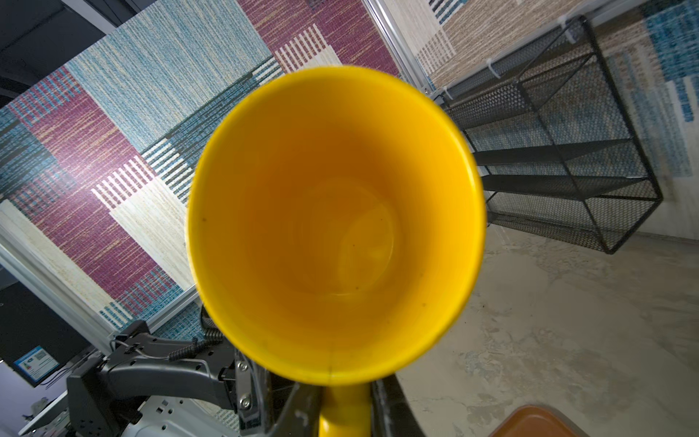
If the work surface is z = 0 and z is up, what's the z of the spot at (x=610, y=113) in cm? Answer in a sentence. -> Relative to the work surface, the height of the spot at (x=610, y=113) is 22.1 cm.
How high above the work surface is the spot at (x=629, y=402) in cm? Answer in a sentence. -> Measured up from the work surface, the spot at (x=629, y=402) is at 0.0 cm.
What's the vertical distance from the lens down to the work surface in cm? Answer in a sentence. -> The lens's height over the work surface is 44.5 cm.
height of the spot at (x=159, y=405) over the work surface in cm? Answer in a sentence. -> The spot at (x=159, y=405) is 32.3 cm above the work surface.
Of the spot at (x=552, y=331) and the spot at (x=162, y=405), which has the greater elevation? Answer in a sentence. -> Of the spot at (x=552, y=331) and the spot at (x=162, y=405), the spot at (x=162, y=405) is higher.
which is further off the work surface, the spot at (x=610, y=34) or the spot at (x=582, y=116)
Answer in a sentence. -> The one that's higher is the spot at (x=610, y=34).
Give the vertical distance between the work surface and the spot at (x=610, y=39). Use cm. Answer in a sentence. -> Relative to the work surface, the height of the spot at (x=610, y=39) is 32.7 cm.
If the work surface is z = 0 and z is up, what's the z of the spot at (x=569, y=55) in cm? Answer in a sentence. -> Relative to the work surface, the height of the spot at (x=569, y=55) is 34.3 cm.
